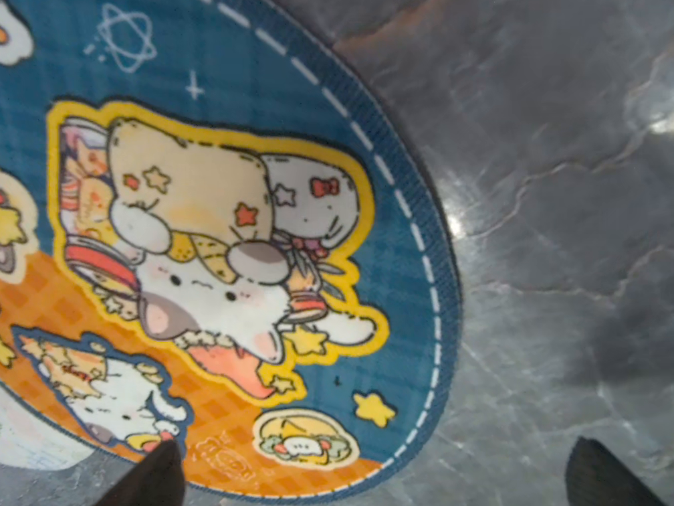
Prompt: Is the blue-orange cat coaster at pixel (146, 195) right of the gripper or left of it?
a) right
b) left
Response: b)

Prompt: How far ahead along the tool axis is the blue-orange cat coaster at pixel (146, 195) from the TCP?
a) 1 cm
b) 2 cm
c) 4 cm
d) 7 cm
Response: c)

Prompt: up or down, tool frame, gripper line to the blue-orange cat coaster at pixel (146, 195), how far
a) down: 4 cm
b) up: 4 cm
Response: b)

